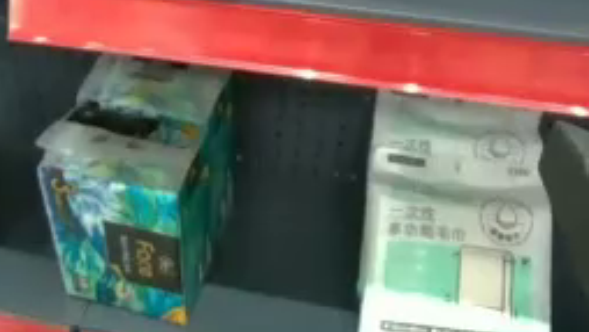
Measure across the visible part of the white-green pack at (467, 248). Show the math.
True size ≈ 16.6 cm
Edges: (366, 245), (549, 252)
Size in pixels = √((549 − 366)² + (252 − 245)²) = 183 px
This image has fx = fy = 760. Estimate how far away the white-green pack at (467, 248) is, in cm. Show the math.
Depth = focal length × true size / size in pixels = 760 × 16.6 / 183 = 68.9 cm
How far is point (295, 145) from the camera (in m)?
0.86
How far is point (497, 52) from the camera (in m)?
0.44
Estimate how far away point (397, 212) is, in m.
0.71
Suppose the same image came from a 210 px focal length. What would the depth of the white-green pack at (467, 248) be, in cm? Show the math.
Depth = focal length × true size / size in pixels = 210 × 16.6 / 183 = 19.0 cm
